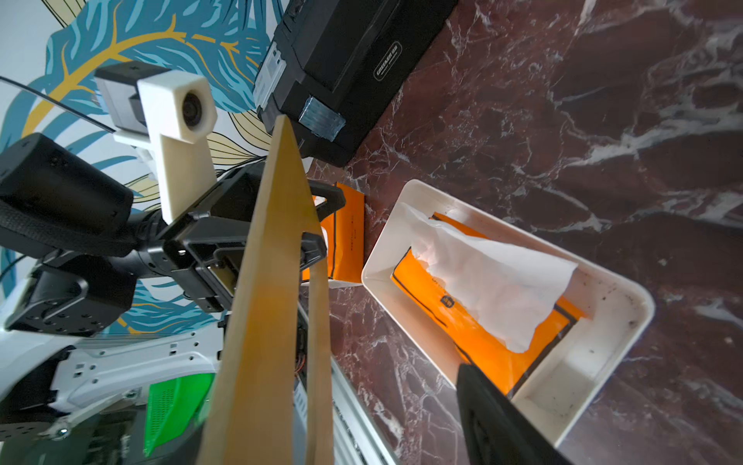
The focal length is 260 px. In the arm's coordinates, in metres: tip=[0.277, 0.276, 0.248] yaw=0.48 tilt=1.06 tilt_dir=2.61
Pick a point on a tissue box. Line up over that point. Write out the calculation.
Tissue box: pixel (495, 353)
Spot straight below the gripper: (506, 358)
Gap right in the picture ≈ -0.007 m
Gap up in the picture ≈ 0.004 m
Picture right, in the arm's axes = (cos(yaw), sin(yaw)) = (cos(0.48), sin(0.48)) = (0.887, 0.462)
Picture up, in the arm's axes = (-sin(yaw), cos(yaw)) = (-0.462, 0.887)
Move = gap right × picture right + gap up × picture up = -0.007 × (0.887, 0.462) + 0.004 × (-0.462, 0.887) = (-0.008, 0.000) m
Target = tip + move = (0.277, 0.276) + (-0.008, 0.000) = (0.269, 0.276) m
Length of the move = √((-0.008)² + 0.000²) = 0.008 m
Already lined up (within 0.02 m)? 0.008 < 0.02, so yes
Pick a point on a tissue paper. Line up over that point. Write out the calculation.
Tissue paper: pixel (494, 278)
Spot straight below the gripper: (506, 358)
Gap right in the picture ≈ 0.001 m
Gap up in the picture ≈ 0.057 m
Picture right, in the arm's axes = (cos(yaw), sin(yaw)) = (cos(0.48), sin(0.48)) = (0.887, 0.462)
Picture up, in the arm's axes = (-sin(yaw), cos(yaw)) = (-0.462, 0.887)
Move = gap right × picture right + gap up × picture up = 0.001 × (0.887, 0.462) + 0.057 × (-0.462, 0.887) = (-0.025, 0.051) m
Target = tip + move = (0.277, 0.276) + (-0.025, 0.051) = (0.252, 0.327) m
Length of the move = √((-0.025)² + 0.051²) = 0.057 m
Already lined up (within 0.02 m)? 0.057 ≥ 0.02, so no
